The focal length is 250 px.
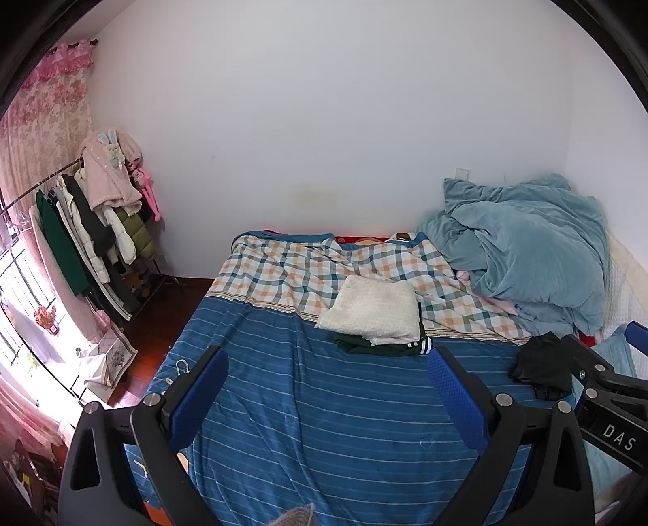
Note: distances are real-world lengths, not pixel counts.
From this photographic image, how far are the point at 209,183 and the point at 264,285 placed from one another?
76.7 cm

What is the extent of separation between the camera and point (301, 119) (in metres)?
1.04

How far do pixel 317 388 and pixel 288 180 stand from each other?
3.368ft

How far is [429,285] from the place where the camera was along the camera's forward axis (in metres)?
0.96

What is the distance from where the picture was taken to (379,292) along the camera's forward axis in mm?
910

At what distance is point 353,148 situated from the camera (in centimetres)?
109.5

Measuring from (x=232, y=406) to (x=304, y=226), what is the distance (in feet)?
3.39

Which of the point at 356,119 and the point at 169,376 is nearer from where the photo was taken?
the point at 169,376

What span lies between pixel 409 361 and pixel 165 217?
178.3cm

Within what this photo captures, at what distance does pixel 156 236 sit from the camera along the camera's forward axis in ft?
5.39

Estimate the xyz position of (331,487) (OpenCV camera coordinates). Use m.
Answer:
(0.015, 0.539, 0.461)

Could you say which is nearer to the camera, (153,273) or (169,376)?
(169,376)

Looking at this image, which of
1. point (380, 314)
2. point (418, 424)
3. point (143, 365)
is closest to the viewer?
point (418, 424)

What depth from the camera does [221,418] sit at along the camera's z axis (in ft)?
2.04

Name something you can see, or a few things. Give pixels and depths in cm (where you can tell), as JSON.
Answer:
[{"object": "blue striped bedspread", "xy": [324, 424], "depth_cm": 61.5}, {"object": "heaped teal duvet", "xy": [526, 251], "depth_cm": 67.7}, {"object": "folded dark green garment", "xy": [385, 346], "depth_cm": 78.3}, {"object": "pink curtain", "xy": [44, 134]}, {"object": "crumpled black garment", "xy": [544, 364]}, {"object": "clothes rack", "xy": [93, 226]}]

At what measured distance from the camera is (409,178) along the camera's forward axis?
1.13m

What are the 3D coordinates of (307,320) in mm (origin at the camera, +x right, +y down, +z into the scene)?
(-70, 172, 941)

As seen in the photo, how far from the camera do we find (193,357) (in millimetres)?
776
